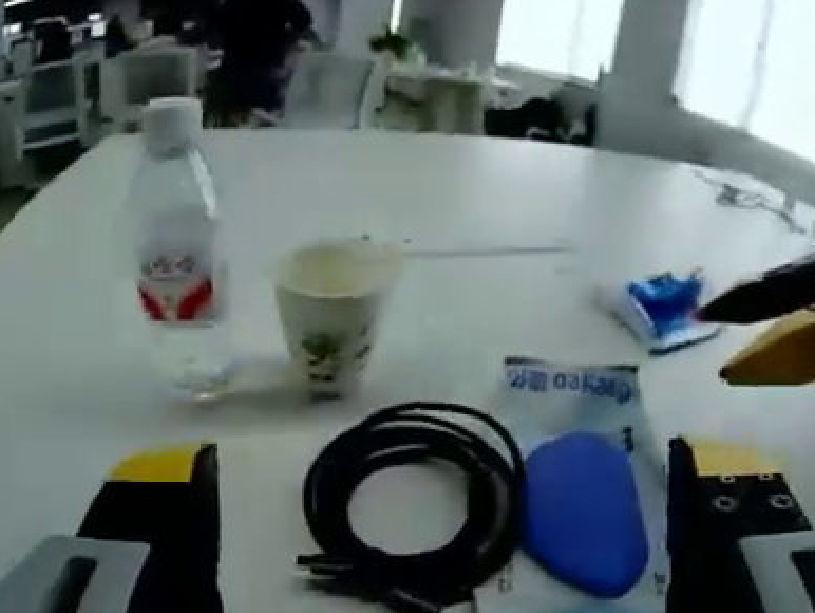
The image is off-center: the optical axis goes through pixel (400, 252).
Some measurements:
Provide the 3D position vector of the small blue packet in the camera's frame, axes x right, y down, z forward, in cm.

(23.1, 4.8, 39.8)

What is the position of the paper cup in cm, measured from the camera along the axes x right, y down, z forward?

(-5.2, 3.0, 23.5)

